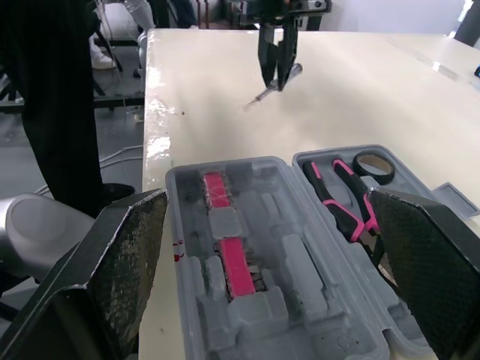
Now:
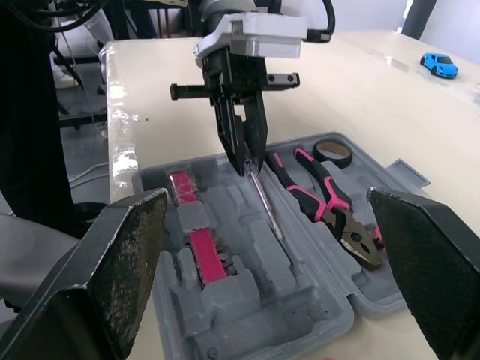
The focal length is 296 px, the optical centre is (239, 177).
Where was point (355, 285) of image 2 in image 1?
[392, 319]
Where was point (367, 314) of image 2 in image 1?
[403, 353]
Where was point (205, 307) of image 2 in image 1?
[231, 321]
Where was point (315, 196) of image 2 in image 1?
[352, 214]
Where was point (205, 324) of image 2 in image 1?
[230, 340]
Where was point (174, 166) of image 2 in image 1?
[209, 166]
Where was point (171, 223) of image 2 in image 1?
[201, 227]
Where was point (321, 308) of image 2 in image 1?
[352, 338]
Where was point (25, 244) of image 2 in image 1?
[56, 228]
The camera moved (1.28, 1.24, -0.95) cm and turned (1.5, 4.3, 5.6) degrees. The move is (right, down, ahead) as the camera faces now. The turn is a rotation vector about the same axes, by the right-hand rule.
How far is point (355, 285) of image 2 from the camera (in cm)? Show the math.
Same point in image 1: (392, 319)
Lens distortion: small
Without the rotation = (392, 319) rotated by (-1.5, -4.3, -5.6) degrees = (379, 309)
Parallax in x = 379 − 355 = 24 px
Pixels from centre = 379 − 239 = 140 px
Depth = (focal length × move right − pixels from centre × move ahead) / parallax = (296 × 1.28 − 140 × (-0.95)) / 24 = (378.88 − (-133)) / 24 = 511.88 / 24 = 21.3 cm
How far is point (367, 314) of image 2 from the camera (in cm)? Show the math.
Same point in image 1: (403, 353)
Lens distortion: small
Without the rotation = (403, 353) rotated by (-1.5, -4.3, -5.6) degrees = (393, 341)
Parallax in y = 341 − 314 = 27 px
Pixels from centre = 341 − 177 = 164 px
Depth = (focal length × move down − pixels from centre × move ahead) / parallax = (296 × 1.24 − 164 × (-0.95)) / 27 = (367.04 − (-155.8)) / 27 = 522.84 / 27 = 19.4 cm
